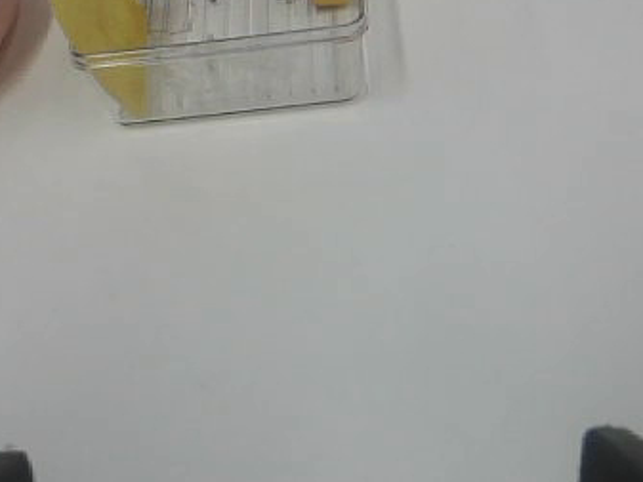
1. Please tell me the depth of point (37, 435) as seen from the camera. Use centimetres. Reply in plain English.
Seen from the camera, point (37, 435) lies at a depth of 35.8 centimetres.
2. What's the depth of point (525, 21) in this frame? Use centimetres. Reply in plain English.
Point (525, 21) lies at roughly 45.9 centimetres from the camera.
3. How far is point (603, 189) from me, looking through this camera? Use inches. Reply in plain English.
In camera coordinates, point (603, 189) has a depth of 15.6 inches.
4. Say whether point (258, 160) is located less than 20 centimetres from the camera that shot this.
no
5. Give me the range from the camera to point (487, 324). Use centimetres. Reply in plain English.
Point (487, 324) is at a depth of 36.5 centimetres.
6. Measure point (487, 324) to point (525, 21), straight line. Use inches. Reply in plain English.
The distance separating point (487, 324) and point (525, 21) is roughly 6.6 inches.
